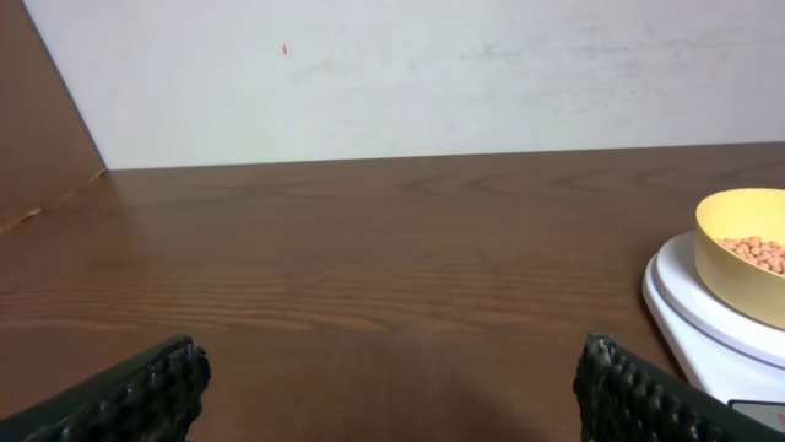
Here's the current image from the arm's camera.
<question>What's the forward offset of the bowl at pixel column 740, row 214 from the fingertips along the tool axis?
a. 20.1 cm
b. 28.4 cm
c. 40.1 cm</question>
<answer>a</answer>
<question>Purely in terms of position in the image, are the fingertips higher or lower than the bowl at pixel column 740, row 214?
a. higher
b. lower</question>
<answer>b</answer>
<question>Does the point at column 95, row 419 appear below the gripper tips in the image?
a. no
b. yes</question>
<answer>b</answer>
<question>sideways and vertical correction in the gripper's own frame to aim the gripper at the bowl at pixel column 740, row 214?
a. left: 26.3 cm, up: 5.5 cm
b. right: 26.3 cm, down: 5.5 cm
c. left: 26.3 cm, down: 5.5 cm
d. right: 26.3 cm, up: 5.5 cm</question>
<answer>b</answer>
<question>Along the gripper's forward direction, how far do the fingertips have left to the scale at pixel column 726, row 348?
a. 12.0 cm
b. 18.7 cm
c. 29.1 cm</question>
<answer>a</answer>
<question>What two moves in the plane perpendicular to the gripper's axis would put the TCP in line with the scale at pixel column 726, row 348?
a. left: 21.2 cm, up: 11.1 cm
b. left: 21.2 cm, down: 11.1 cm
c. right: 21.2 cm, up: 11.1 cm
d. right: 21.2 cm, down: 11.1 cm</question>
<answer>d</answer>
